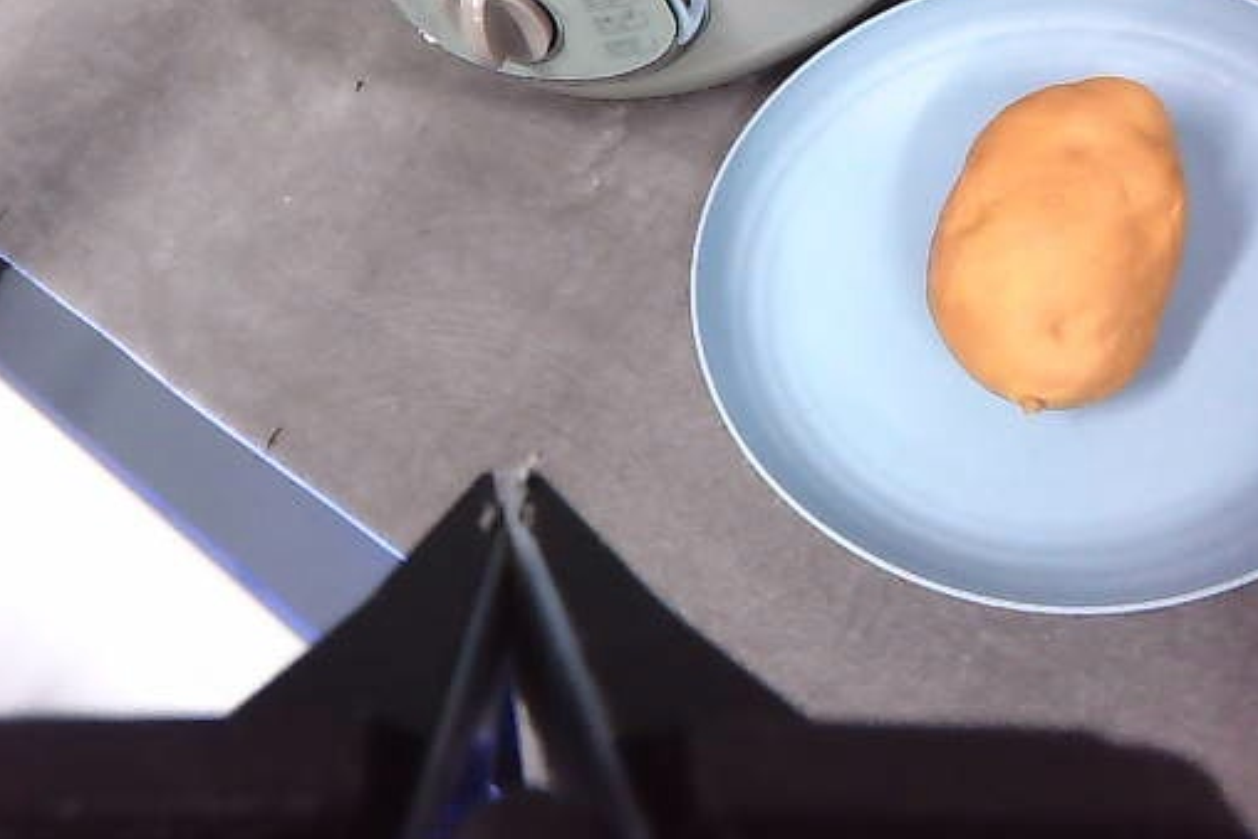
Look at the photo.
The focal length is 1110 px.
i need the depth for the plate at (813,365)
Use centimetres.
about 36.0 cm

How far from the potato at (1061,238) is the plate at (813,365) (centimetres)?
about 9.2 cm

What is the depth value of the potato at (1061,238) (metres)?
about 0.289 m

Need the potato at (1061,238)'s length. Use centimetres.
about 9.3 cm

